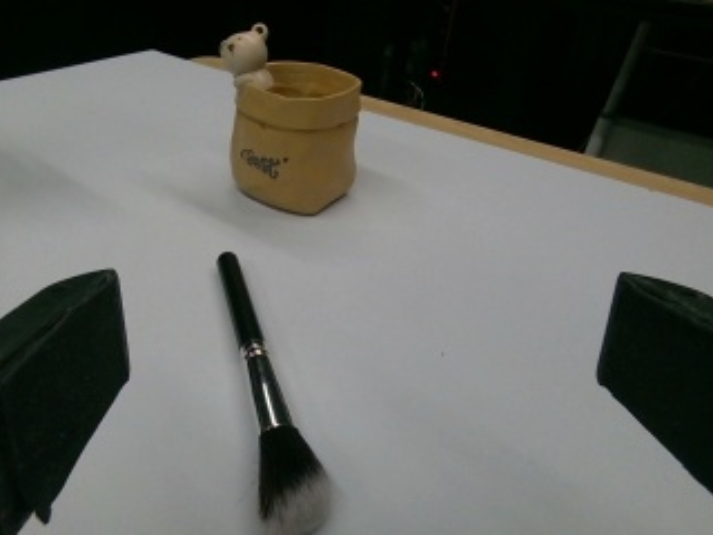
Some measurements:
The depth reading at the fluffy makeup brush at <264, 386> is 18.6 cm.
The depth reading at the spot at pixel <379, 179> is 36.5 cm.
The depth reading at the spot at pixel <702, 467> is 7.6 cm.
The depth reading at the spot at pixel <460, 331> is 23.8 cm.
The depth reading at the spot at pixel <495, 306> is 25.5 cm.
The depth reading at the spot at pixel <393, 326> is 23.6 cm.
